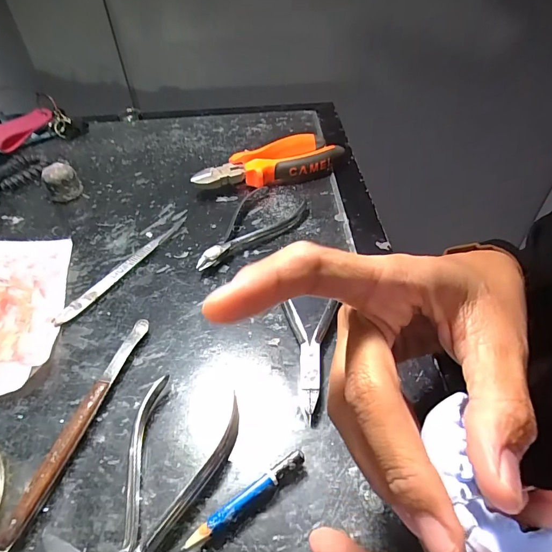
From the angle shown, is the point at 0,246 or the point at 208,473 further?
the point at 0,246

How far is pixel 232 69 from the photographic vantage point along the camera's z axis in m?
0.736

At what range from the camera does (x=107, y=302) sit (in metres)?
0.278

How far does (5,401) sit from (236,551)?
0.531 feet

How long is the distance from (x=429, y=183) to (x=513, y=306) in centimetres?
97.1

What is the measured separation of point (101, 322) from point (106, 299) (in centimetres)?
2.2

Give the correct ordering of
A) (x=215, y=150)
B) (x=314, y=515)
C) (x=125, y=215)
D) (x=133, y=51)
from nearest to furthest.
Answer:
1. (x=314, y=515)
2. (x=125, y=215)
3. (x=215, y=150)
4. (x=133, y=51)

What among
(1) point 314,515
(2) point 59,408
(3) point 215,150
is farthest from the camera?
(3) point 215,150

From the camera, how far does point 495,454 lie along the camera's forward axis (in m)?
0.108

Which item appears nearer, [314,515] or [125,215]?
[314,515]

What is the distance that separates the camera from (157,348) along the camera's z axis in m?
0.249

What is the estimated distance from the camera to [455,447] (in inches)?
5.03

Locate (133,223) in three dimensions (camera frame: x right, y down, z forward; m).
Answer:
(-0.133, -0.049, 0.347)

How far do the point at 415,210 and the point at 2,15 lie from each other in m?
0.994

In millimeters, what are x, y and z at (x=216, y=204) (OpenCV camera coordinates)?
(-58, -69, 363)

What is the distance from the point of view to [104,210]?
0.363 m

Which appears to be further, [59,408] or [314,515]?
[59,408]

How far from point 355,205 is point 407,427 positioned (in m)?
0.271

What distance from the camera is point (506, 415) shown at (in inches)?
4.51

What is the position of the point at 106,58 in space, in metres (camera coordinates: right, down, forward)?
(-0.301, -0.384, 0.657)

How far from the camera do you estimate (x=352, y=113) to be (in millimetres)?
862

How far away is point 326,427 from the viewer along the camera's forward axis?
0.687 feet

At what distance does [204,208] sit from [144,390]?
189 millimetres
